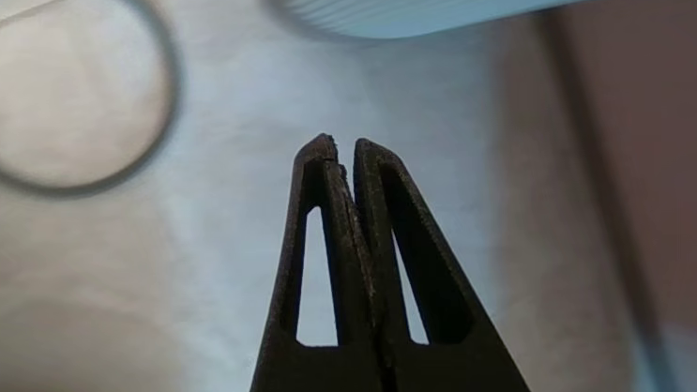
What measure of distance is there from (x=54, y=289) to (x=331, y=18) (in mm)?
431

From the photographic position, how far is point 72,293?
2.201 feet

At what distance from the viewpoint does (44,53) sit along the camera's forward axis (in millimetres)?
623

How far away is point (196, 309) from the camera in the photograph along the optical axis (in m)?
0.726

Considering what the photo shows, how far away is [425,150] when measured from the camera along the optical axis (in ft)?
2.633

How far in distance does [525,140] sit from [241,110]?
0.402m

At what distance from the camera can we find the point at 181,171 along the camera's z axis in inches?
27.43

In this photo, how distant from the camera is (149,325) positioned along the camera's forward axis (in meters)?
0.709

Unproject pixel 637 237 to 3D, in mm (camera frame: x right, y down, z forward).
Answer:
(396, 57, 857)

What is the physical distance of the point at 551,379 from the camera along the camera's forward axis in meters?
0.919

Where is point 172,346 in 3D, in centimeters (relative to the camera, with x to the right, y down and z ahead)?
(-21.5, 18.3, 72.1)

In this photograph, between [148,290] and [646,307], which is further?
[646,307]

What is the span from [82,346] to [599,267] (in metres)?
0.734

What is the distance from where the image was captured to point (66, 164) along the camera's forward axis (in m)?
0.648

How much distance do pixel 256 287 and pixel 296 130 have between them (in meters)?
0.202

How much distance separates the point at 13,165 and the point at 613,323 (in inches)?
34.08

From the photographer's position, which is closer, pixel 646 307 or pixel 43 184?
pixel 43 184

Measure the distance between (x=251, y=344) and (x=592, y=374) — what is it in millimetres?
533

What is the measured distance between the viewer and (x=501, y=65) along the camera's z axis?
82.9 centimetres

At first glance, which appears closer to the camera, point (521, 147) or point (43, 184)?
point (43, 184)

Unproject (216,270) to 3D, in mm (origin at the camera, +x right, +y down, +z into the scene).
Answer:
(-163, 91, 730)
